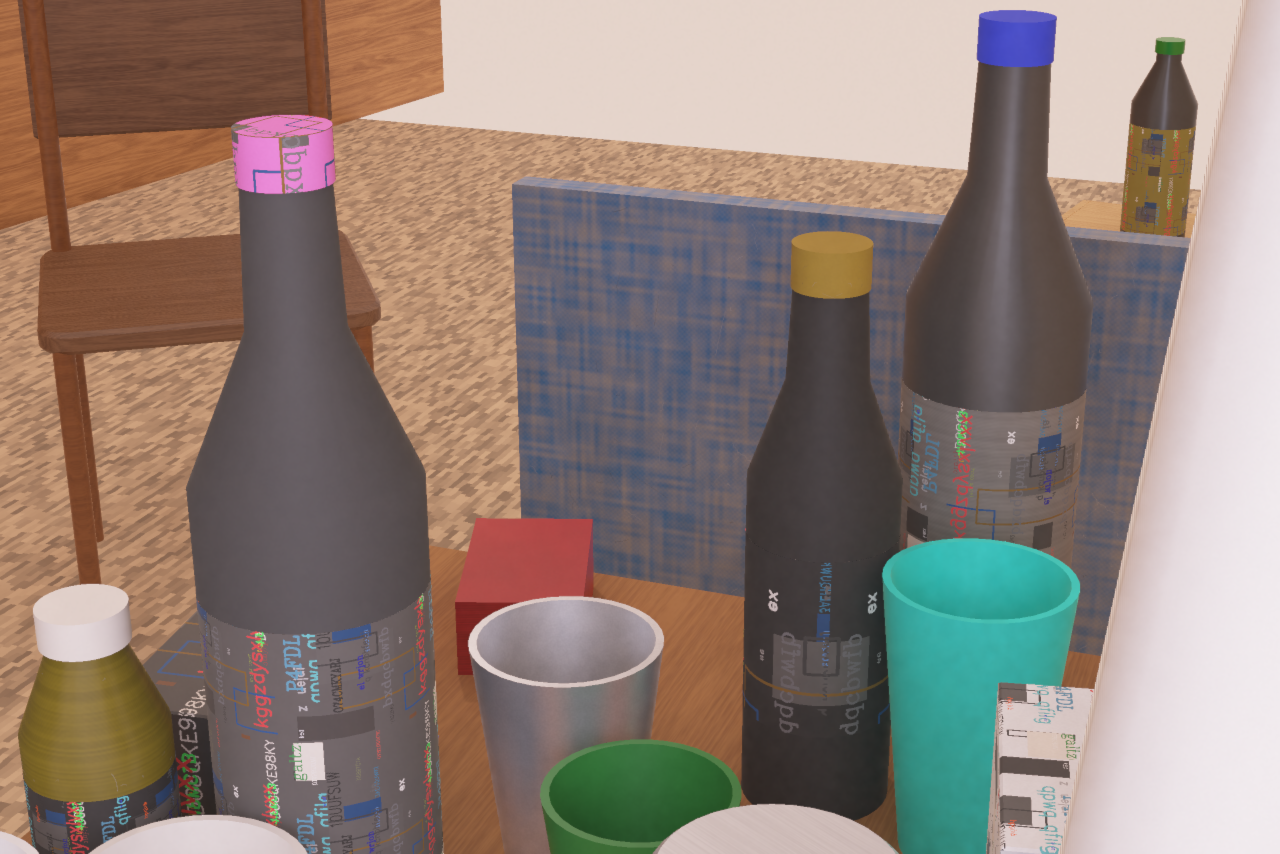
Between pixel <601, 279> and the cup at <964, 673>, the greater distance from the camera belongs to pixel <601, 279>.
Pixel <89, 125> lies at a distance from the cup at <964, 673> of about 232 cm.
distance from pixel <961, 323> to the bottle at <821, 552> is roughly 11 cm
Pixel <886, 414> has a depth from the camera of 112 cm.
